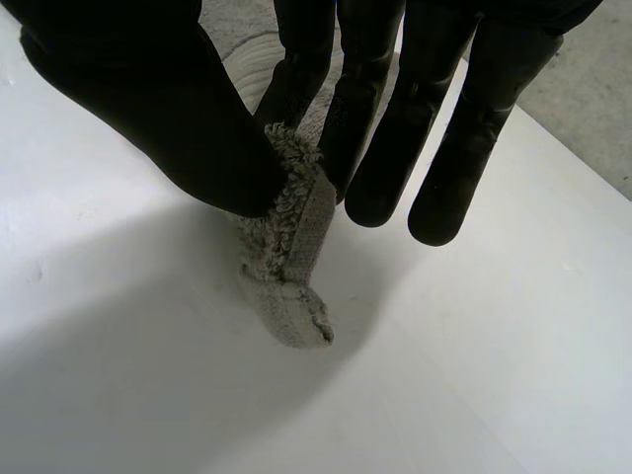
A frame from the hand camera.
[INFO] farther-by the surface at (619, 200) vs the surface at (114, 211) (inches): 14.6
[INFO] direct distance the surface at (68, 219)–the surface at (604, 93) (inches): 25.3
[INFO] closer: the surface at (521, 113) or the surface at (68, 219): surface at (68, 219)
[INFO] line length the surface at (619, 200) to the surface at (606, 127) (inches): 4.1
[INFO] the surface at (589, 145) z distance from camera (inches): 21.6
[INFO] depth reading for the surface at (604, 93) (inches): 20.4
